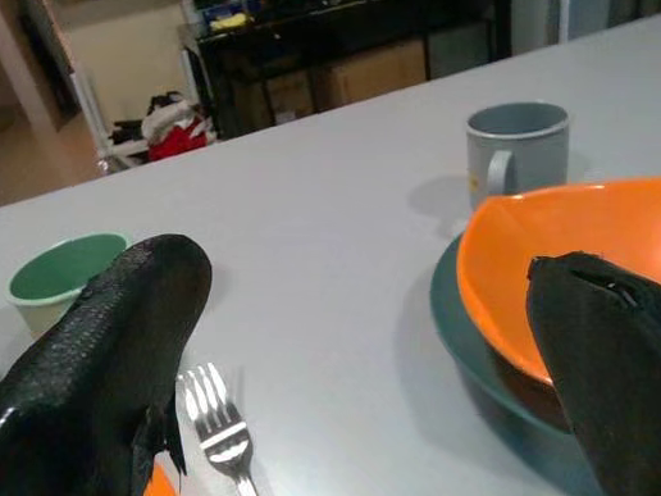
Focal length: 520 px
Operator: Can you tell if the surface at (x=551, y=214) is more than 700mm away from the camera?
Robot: Nope.
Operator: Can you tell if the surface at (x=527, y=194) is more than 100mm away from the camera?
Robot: Yep.
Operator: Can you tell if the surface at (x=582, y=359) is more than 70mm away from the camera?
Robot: Yep.
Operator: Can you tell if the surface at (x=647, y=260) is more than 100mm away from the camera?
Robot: Yep.
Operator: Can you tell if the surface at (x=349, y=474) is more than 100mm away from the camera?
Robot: Yep.
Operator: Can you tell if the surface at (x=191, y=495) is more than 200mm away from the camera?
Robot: Yep.
